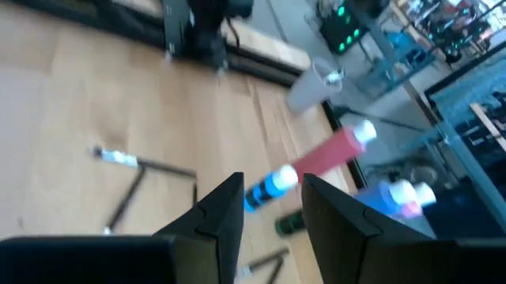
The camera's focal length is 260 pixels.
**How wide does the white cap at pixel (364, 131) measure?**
1.2 inches

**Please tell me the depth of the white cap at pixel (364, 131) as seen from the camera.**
15.2 inches

